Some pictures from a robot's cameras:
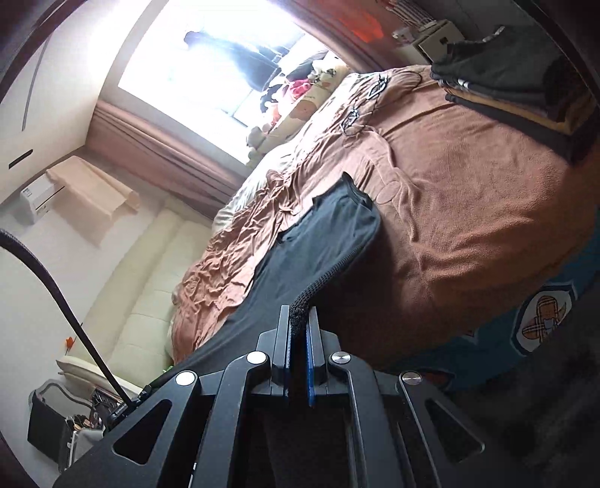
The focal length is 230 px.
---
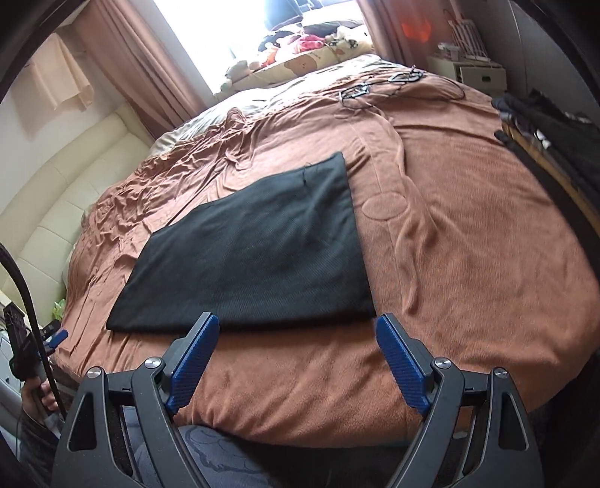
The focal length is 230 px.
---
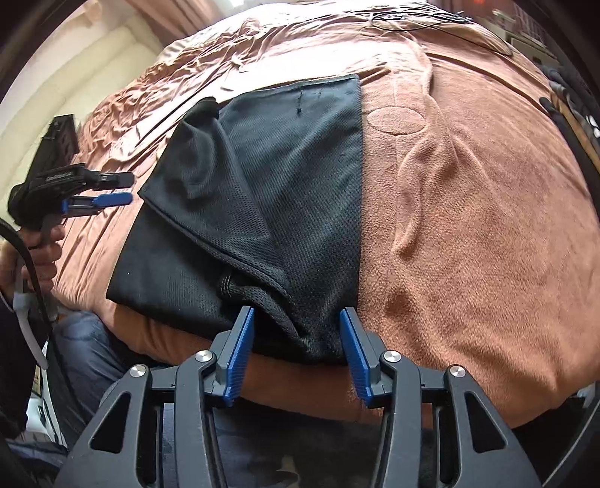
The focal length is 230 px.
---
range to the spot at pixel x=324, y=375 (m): 0.140
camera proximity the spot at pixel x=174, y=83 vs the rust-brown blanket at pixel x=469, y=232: rust-brown blanket at pixel x=469, y=232
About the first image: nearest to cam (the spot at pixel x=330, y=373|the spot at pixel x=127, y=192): spot at pixel x=330, y=373
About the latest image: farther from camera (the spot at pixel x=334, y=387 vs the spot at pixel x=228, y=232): spot at pixel x=228, y=232
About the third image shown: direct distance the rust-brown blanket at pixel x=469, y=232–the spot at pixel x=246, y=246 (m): 0.165
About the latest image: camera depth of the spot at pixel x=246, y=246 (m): 0.166
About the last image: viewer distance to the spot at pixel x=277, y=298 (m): 0.144
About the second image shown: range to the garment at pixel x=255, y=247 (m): 0.304
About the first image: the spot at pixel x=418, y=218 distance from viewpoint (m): 0.269
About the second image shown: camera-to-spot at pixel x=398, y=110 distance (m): 0.412
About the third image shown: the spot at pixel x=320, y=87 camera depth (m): 0.256
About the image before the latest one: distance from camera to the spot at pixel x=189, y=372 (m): 0.080
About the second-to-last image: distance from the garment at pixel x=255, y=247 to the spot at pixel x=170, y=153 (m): 0.924
